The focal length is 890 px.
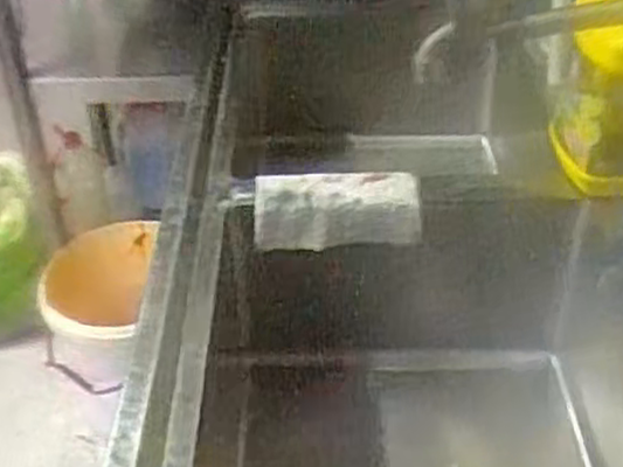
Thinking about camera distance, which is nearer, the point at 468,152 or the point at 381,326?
the point at 381,326

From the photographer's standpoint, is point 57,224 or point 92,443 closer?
point 92,443

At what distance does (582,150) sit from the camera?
986 mm

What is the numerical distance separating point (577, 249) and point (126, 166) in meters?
1.341

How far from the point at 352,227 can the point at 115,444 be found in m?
0.849

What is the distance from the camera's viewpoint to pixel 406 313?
1073 millimetres

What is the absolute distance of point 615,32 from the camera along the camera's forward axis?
855 mm

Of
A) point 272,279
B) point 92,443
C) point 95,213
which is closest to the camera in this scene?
point 272,279

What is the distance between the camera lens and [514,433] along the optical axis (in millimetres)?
1050

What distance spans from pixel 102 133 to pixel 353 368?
45.29 inches

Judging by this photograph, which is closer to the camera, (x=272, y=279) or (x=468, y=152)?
(x=272, y=279)

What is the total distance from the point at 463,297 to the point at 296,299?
0.204m

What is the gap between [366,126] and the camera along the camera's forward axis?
1.539 meters

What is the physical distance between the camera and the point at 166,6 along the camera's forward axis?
1.613m

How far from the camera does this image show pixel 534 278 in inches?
41.37

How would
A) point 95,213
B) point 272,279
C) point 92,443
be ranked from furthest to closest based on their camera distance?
1. point 95,213
2. point 92,443
3. point 272,279

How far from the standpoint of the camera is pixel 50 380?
1.695 meters

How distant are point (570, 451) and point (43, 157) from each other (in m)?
1.218

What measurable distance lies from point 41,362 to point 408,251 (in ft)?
3.137

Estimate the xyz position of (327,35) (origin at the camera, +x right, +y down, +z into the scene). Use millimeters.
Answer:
(24, -283, 1258)

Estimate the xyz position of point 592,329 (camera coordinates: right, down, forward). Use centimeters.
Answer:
(33.2, 11.4, 104.0)

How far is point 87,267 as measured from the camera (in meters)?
1.791

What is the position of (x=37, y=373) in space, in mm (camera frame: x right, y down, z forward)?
(-522, 267, 1719)
